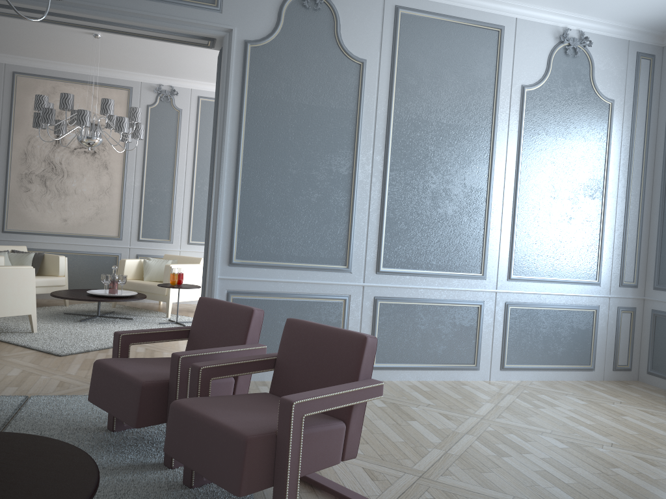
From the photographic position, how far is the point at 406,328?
4.03 metres

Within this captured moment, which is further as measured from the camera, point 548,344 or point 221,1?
point 548,344

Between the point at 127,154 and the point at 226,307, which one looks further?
the point at 127,154

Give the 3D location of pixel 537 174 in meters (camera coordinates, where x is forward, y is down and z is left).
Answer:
(4.29, -0.48, -1.52)

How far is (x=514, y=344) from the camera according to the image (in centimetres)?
427

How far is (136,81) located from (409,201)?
4.42m

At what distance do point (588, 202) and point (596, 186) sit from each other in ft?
0.45

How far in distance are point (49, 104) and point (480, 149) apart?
408cm

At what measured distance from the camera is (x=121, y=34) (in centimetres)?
370

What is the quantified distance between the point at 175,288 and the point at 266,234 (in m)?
2.64

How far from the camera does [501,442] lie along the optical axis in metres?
2.91

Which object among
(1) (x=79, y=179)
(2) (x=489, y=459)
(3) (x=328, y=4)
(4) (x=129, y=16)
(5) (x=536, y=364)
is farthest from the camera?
(1) (x=79, y=179)

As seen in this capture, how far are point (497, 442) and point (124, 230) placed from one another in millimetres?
5350

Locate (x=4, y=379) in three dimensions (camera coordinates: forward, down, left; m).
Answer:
(3.39, 0.82, 1.93)

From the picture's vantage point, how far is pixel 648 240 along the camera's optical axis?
4.58 m

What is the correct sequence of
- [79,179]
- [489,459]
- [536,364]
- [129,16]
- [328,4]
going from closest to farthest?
[489,459]
[129,16]
[328,4]
[536,364]
[79,179]

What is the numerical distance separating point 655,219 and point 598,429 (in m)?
2.06

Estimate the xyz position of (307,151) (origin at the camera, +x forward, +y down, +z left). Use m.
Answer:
(3.80, -0.58, 0.17)

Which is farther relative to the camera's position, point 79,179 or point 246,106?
point 79,179

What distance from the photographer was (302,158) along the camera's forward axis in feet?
12.4

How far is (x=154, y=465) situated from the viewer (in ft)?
7.55

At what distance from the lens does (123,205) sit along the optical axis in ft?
22.7

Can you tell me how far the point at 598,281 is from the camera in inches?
175
